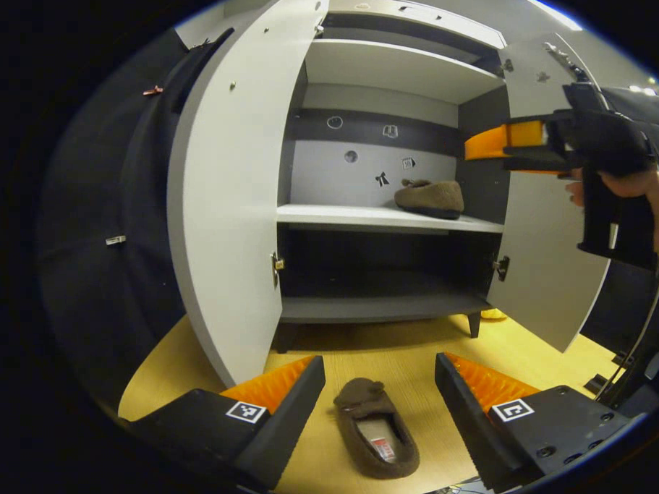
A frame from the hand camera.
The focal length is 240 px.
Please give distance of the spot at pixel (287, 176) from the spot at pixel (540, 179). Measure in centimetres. 56.0 cm
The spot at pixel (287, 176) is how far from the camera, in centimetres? Roughly 55.0 cm from the viewpoint.
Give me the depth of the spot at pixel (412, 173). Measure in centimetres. That's 60.6 cm.
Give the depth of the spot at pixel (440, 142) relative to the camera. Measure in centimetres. It's roughly 57.0 cm from the lens.
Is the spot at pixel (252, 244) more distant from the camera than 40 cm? No.
